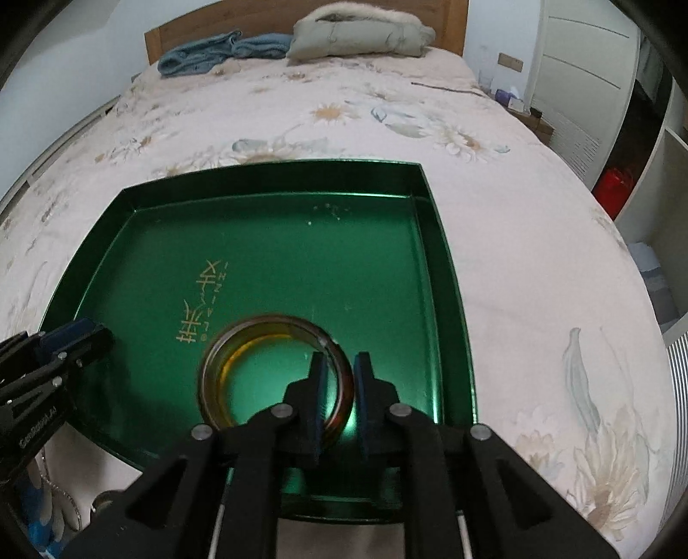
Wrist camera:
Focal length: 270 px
Operator: Is the distance from the camera to the floral sheet at column 538, row 267 greater than the distance to the surface at column 453, row 93?
Robot: No
Operator: Could you work out the distance between the surface at column 453, row 93 and the surface at column 204, row 398?
Robot: Roughly 781 millimeters
Operator: how far is it the floral sheet at column 538, row 267 to the green tray at column 275, row 170
Robot: Roughly 222 millimeters
Operator: Estimate the distance between the camera and the green tray at column 275, row 170.
Robot: Roughly 193 millimeters
